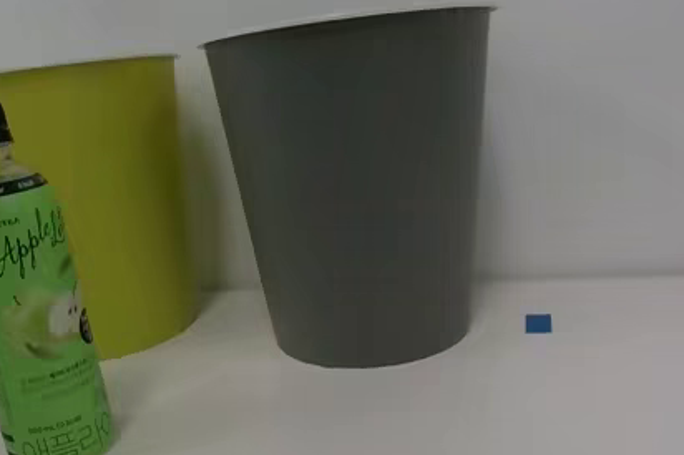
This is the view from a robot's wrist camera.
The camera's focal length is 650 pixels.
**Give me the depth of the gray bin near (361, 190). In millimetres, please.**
412

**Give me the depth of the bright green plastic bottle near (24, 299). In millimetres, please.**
343

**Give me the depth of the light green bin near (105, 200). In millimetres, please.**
495

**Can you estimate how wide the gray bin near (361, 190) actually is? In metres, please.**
0.166

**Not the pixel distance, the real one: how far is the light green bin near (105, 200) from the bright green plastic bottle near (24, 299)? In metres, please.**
0.171

